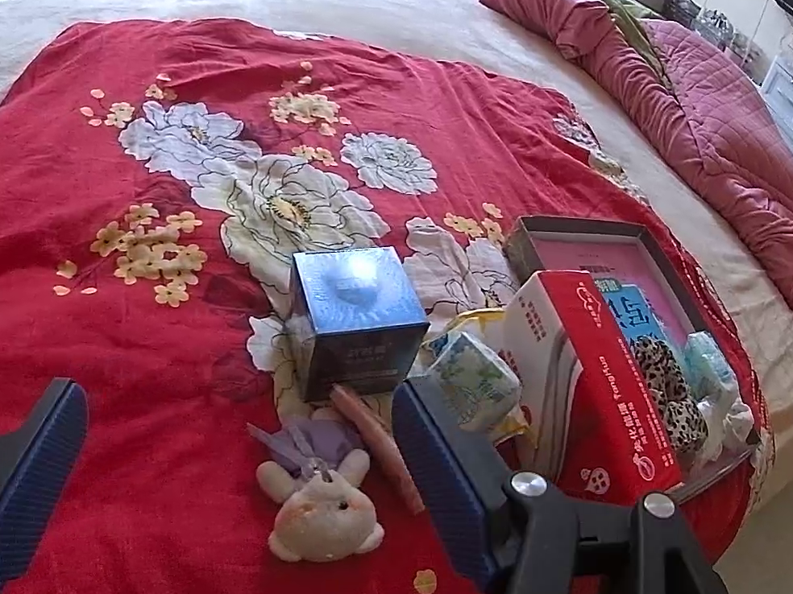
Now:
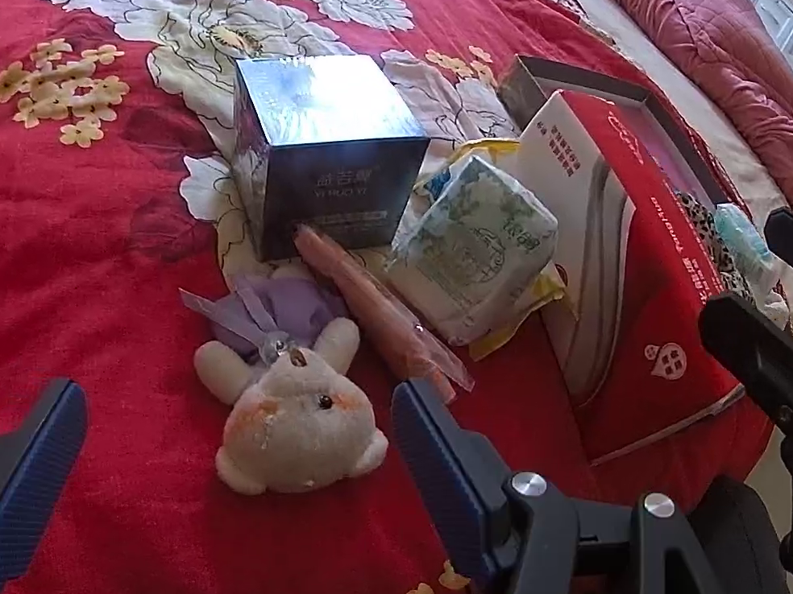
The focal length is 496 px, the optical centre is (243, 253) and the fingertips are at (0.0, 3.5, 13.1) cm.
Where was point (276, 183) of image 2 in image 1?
[320, 351]
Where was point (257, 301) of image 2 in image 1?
[301, 435]
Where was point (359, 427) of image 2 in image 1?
[365, 522]
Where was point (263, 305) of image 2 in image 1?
[305, 438]
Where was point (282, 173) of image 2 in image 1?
[324, 345]
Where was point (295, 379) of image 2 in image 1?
[324, 490]
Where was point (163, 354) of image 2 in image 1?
[234, 467]
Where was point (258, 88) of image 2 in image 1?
[308, 282]
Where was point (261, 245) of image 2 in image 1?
[306, 390]
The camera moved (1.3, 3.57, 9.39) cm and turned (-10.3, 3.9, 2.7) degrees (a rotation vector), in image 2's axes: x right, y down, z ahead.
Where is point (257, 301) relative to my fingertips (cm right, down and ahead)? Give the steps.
In image 1: (301, 435)
Lens distortion: too large to triangulate
Estimated depth ≈ 20.0 cm
Right of the camera = (x - centre x) × depth / focal length = (257 - 243) × 20.0 / 496 = 0.6 cm
Down from the camera = (y - centre y) × depth / focal length = (301 - 253) × 20.0 / 496 = 1.9 cm
From the fingertips = (right, down, depth) - fingertips = (0.6, 1.9, 20.0) - (0.0, 3.5, 13.1) = (0.6, -1.6, 6.9) cm
Between the fingers? no
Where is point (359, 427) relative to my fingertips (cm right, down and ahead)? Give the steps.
In image 1: (365, 522)
Lens distortion: too large to triangulate
Estimated depth ≈ 16.5 cm
Right of the camera ≈ 4.1 cm
Down from the camera ≈ 6.2 cm
From the fingertips = (right, down, depth) - fingertips = (4.1, 6.2, 16.5) - (0.0, 3.5, 13.1) = (4.1, 2.7, 3.4) cm
Between the fingers? no
